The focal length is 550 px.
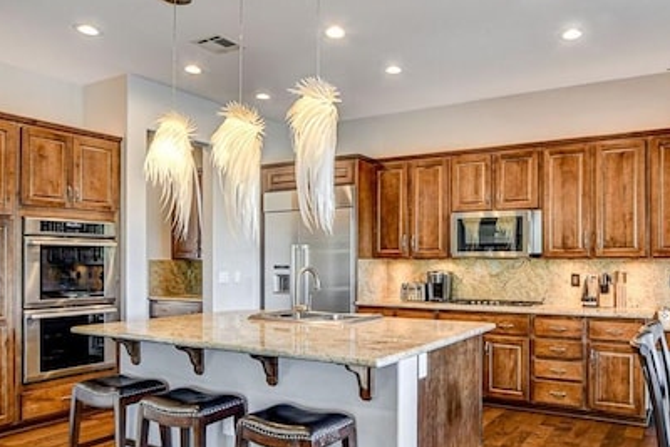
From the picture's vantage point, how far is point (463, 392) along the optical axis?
10.6ft

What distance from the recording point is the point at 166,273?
282 inches

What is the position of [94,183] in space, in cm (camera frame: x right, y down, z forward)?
(-205, -33, 507)

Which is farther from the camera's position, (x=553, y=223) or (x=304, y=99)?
(x=553, y=223)

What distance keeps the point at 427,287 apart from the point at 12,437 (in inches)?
149

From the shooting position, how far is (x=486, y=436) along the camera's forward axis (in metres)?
4.03

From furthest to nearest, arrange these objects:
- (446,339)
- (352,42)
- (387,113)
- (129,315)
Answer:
(387,113) > (129,315) > (352,42) > (446,339)

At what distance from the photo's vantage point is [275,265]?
20.1 feet

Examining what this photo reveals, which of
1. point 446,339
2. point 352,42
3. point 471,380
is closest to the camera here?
point 446,339

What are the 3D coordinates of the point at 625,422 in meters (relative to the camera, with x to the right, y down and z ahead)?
(2.40, 1.65, 4.20)

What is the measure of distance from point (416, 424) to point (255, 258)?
392 cm

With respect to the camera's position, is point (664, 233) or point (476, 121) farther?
point (476, 121)

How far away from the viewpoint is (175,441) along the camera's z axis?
3.50 m

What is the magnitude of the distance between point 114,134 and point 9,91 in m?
0.88

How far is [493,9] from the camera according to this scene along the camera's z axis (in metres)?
3.61

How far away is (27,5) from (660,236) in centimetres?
499

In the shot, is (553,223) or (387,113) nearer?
(553,223)

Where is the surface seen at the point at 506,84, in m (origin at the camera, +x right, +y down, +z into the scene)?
(1.65, -1.32, 5.17)

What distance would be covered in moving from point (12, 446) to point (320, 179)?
3122 mm

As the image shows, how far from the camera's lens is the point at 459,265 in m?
5.74

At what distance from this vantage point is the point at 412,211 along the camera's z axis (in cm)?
571

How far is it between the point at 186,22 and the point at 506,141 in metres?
3.19

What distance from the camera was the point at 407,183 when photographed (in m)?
5.76
